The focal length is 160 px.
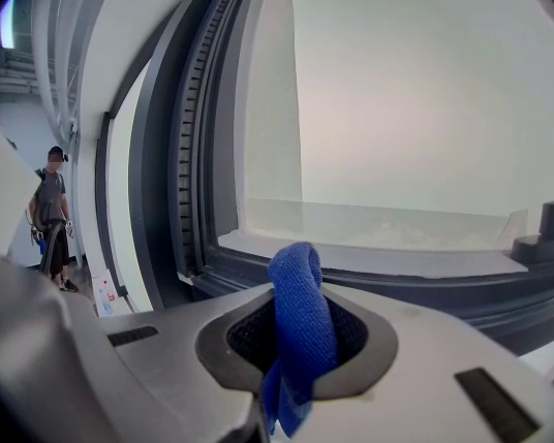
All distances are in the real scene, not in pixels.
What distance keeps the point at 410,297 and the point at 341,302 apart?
0.192ft

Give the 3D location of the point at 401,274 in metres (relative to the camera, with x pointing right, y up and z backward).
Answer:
(0.092, -0.042, -0.093)

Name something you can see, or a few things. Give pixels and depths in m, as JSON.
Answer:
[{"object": "blue cloth", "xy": [300, 307], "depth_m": 0.075}]

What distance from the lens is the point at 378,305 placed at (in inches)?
2.66

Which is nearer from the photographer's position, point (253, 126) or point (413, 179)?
point (413, 179)

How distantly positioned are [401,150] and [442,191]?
0.194 ft

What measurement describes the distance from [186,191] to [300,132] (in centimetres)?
14.2

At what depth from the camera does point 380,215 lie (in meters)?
0.134

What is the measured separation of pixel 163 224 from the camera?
6.49 inches

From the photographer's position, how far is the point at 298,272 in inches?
3.17

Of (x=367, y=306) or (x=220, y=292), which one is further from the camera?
(x=220, y=292)

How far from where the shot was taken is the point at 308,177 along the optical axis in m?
0.165

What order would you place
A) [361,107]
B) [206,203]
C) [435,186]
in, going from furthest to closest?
[206,203] → [361,107] → [435,186]

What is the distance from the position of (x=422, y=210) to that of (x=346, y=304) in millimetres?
123

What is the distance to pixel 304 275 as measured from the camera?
7.9 centimetres

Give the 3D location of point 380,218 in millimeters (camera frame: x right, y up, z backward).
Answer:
(103, 2, -135)

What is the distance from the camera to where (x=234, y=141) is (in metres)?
0.191

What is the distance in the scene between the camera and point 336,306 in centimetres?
7.6
